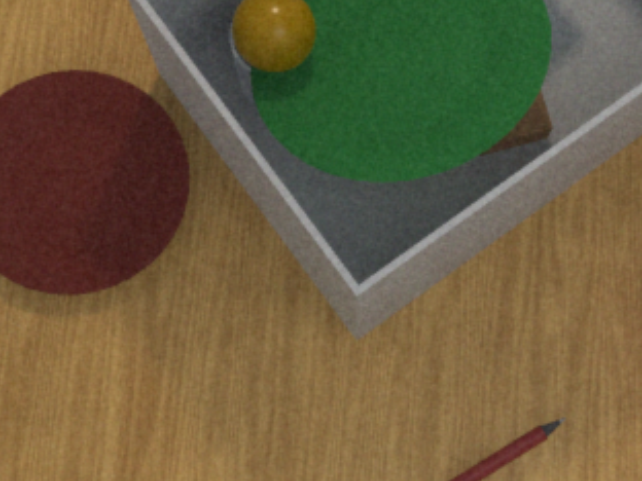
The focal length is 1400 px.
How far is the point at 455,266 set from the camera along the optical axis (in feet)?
3.972

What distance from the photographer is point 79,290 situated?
1.214 metres

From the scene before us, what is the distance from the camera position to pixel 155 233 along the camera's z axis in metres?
1.228

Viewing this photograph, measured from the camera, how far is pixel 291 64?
111.8 centimetres

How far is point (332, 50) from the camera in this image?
1.157 meters

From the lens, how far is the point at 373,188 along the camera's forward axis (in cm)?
124.5

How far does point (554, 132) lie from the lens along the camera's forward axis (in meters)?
1.252
